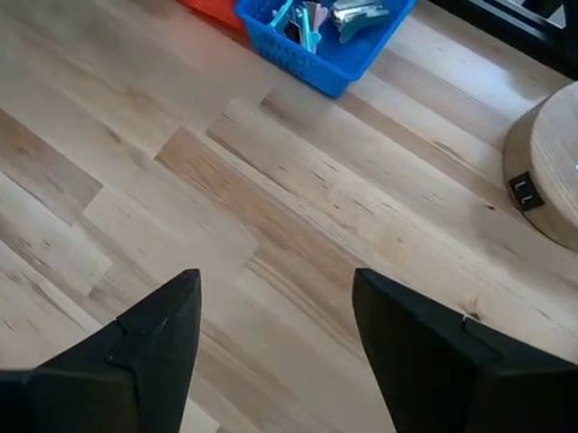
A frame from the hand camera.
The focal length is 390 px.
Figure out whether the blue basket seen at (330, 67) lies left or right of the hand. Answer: right
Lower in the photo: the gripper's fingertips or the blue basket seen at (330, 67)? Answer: the gripper's fingertips
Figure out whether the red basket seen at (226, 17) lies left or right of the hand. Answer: left
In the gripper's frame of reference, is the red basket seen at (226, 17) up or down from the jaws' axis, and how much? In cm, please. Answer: up 9.9 cm
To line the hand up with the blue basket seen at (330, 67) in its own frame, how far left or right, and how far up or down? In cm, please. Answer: right 5.2 cm; up 5.7 cm
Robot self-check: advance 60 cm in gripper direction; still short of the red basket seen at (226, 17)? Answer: nope
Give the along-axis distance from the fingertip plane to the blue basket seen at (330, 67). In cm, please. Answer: roughly 21.4 cm
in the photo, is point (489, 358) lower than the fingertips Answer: yep
